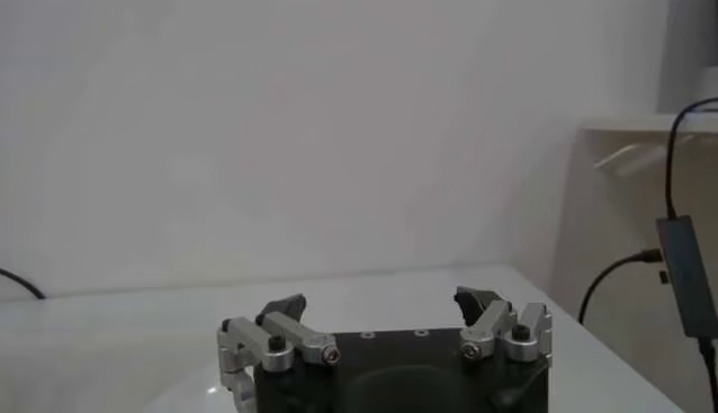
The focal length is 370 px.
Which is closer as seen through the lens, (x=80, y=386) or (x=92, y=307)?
(x=80, y=386)

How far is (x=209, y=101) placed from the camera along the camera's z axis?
0.52m

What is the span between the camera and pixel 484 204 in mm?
573

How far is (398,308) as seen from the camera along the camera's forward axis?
1.540ft

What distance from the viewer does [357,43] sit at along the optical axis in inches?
20.04

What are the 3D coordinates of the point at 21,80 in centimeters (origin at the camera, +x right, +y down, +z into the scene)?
(-45.1, -16.8, 49.9)

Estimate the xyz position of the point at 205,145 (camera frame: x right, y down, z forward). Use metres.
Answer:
(-0.220, -0.087, 0.533)

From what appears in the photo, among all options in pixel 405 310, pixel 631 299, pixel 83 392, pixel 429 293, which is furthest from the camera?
pixel 631 299

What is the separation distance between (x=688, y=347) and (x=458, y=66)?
517 mm

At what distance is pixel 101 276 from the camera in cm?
56.9

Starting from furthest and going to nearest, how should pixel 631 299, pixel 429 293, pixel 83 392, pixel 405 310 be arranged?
1. pixel 631 299
2. pixel 429 293
3. pixel 405 310
4. pixel 83 392

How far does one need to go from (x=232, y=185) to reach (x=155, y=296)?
20.7 cm

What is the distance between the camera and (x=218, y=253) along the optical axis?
57.4cm

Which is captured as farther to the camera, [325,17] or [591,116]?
[591,116]

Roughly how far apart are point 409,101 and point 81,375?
0.51 meters

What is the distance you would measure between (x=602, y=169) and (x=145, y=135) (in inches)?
25.74

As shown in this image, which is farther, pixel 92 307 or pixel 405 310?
pixel 92 307

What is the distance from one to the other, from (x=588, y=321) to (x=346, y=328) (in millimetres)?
423

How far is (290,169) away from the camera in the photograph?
54.7 centimetres

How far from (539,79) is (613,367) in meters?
0.39

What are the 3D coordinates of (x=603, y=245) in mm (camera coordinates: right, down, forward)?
(372, 60, 555)

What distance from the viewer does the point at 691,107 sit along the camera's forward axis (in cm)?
37.0

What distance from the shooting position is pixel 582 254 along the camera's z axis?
575 millimetres
